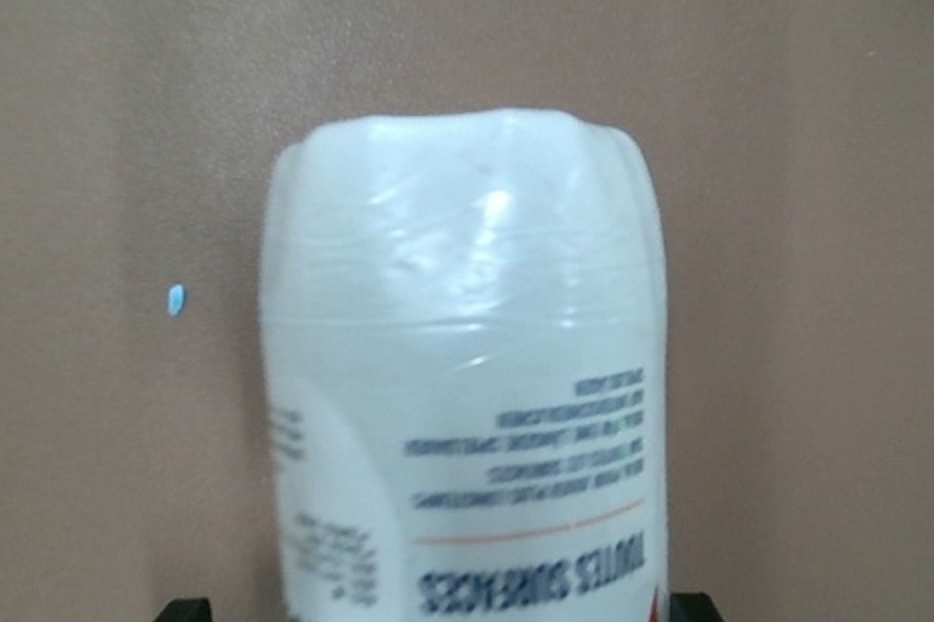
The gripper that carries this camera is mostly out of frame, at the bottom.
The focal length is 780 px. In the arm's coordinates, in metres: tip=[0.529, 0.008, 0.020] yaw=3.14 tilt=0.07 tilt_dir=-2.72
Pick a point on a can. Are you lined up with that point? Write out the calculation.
Can: at (459, 445)
Where the gripper would land: (441, 608)
Gap right in the picture ≈ 0.004 m
Gap up in the picture ≈ 0.045 m
Picture right, in the arm's axes = (cos(yaw), sin(yaw)) = (cos(3.14), sin(3.14)) = (-1.000, 0.002)
Picture up, in the arm's axes = (-sin(yaw), cos(yaw)) = (-0.002, -1.000)
Move = gap right * picture right + gap up * picture up = 0.004 * (-1.000, 0.002) + 0.045 * (-0.002, -1.000) = (-0.004, -0.045) m
Target = tip + move = (0.529, 0.008) + (-0.004, -0.045) = (0.525, -0.037) m
Distance to move = sqrt((-0.004)^2 + (-0.045)^2) = 0.045 m
Lined up (within 0.02 m)? 0.045 >= 0.02, so no
